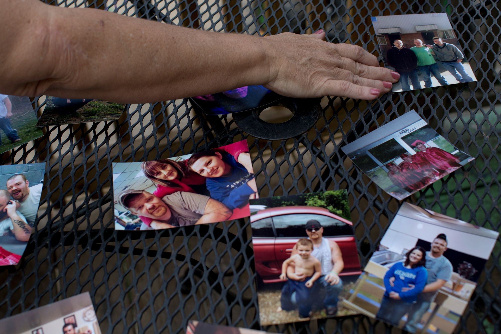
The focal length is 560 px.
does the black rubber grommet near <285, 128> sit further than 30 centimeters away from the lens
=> yes
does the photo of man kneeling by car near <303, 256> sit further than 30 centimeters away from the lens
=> yes
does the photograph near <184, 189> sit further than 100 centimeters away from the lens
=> no
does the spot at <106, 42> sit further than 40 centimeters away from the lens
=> yes
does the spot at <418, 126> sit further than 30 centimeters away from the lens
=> yes
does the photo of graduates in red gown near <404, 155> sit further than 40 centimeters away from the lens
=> yes
